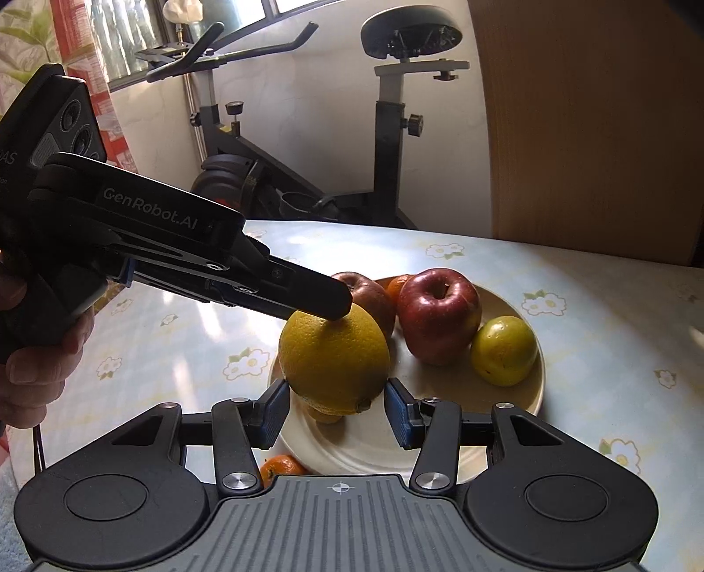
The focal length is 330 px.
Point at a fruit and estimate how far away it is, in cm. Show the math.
Location: (334, 360)
Endpoints: (281, 372), (390, 355)
Span in the image = √((390 − 281)² + (372 − 355)²) = 110 px
Real span ≈ 4.6 cm
Distance from the camera = focal length × real span ÷ span in the image = 330 × 4.6 ÷ 110 = 13.8 cm
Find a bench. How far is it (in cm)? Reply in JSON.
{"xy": [616, 330], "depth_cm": 20.7}
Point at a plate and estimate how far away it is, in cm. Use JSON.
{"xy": [534, 387], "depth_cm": 17.7}
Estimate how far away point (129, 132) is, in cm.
90.2
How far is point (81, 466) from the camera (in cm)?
5.0
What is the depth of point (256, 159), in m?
0.86
